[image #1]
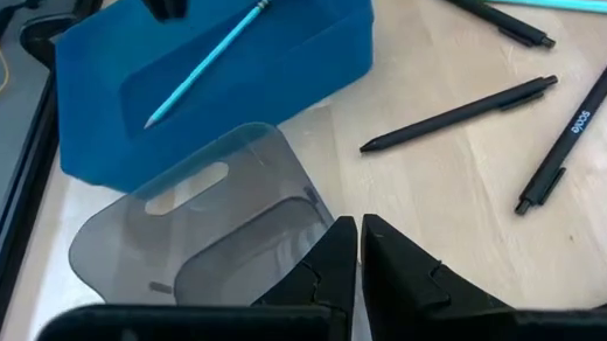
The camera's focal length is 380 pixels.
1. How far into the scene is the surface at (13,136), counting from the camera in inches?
73.5
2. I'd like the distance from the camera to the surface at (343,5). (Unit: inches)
12.8
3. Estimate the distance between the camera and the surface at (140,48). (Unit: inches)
15.8
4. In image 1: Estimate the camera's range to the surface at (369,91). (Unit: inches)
12.0
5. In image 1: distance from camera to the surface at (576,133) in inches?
8.9
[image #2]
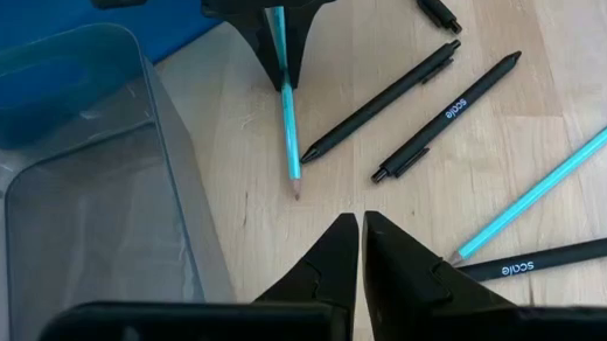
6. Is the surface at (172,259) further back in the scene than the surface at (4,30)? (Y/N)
N
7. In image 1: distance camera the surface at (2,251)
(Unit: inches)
13.3
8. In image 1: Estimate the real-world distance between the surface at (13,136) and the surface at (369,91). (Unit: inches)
83.7
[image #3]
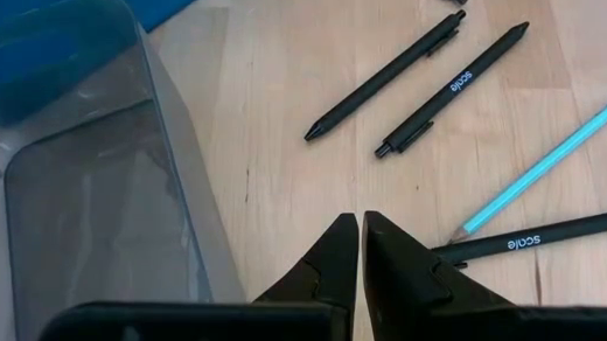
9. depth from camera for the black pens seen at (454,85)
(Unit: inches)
9.2
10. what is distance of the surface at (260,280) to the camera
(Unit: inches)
8.3
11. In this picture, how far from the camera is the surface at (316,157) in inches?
9.3
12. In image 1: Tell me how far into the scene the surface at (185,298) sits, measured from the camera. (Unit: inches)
10.7
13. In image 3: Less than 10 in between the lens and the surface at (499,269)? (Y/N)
Y
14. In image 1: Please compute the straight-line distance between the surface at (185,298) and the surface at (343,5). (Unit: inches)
10.5
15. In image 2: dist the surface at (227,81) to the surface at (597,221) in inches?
10.1
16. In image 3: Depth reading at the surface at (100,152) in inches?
9.9
